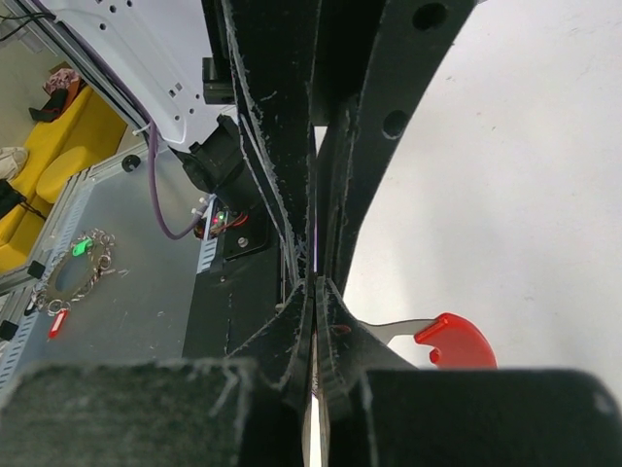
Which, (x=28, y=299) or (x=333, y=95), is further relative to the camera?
(x=28, y=299)

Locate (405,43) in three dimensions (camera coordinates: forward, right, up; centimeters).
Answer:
(10.6, 2.4, 4.8)

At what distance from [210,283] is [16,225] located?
215.8 centimetres

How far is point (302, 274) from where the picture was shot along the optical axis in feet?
0.499

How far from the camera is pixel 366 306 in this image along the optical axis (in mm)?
432

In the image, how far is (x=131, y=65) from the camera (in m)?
0.442

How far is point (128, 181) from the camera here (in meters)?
0.856

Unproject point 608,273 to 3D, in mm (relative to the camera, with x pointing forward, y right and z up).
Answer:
(345, 250, -34)

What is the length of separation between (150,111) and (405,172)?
31.3 cm

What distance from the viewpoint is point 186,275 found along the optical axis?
0.595 meters

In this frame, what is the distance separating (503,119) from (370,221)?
203 mm

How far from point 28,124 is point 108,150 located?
23.96 inches

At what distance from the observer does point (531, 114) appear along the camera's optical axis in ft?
1.595

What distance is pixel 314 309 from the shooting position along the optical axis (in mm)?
111

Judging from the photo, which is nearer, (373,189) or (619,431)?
(619,431)

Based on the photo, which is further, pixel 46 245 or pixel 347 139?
pixel 46 245

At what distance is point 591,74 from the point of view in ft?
1.573

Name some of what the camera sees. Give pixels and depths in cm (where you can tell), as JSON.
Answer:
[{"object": "green tag", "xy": [82, 248], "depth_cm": 76.6}, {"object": "red band", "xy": [456, 341]}]
